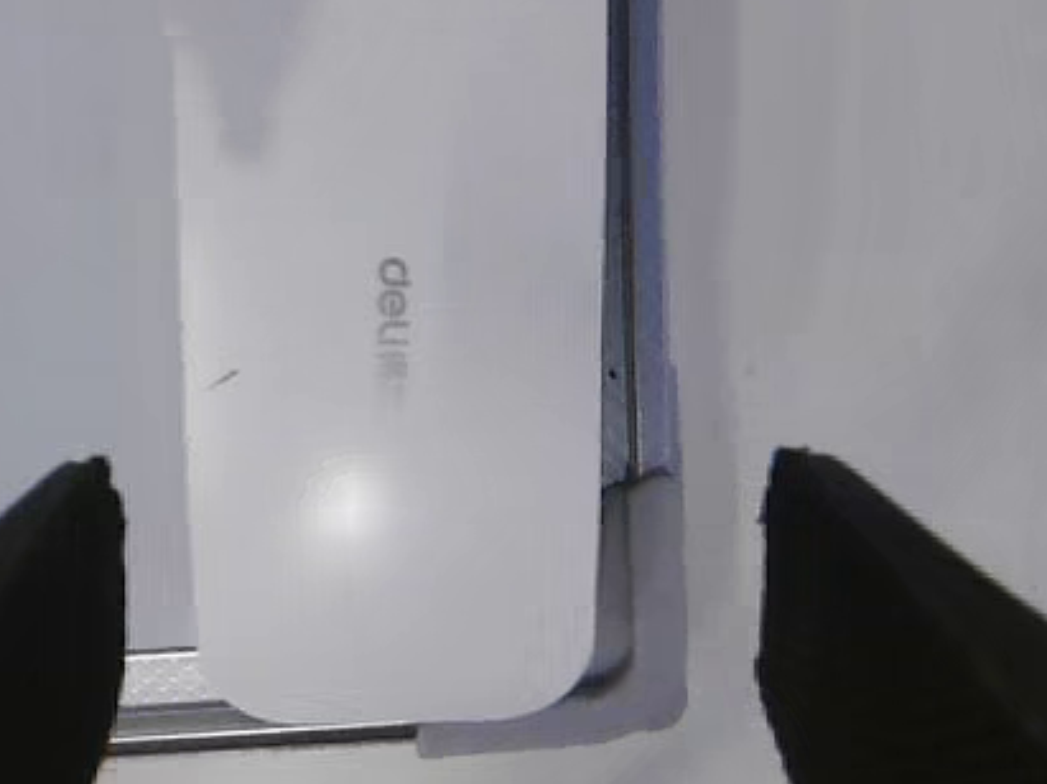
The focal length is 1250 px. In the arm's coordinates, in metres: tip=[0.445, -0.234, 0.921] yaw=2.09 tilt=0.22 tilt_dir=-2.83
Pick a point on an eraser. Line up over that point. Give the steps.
Eraser: pixel (388, 365)
Going straight down, the gripper lands at: (411, 371)
Gap right in the picture ≈ -0.003 m
Gap up in the picture ≈ 0.001 m
Picture right, in the arm's axes = (cos(yaw), sin(yaw)) = (cos(2.09), sin(2.09)) = (-0.496, 0.868)
Picture up, in the arm's axes = (-sin(yaw), cos(yaw)) = (-0.868, -0.496)
Move = gap right × picture right + gap up × picture up = -0.003 × (-0.496, 0.868) + 0.001 × (-0.868, -0.496) = (0.001, -0.003) m
Goal = tip + move = (0.445, -0.234) + (0.001, -0.003) = (0.446, -0.237) m
Length of the move = √(0.001² + (-0.003)²) = 0.003 m
Lined up before the move (within 0.02 m)? 0.003 < 0.02, so yes
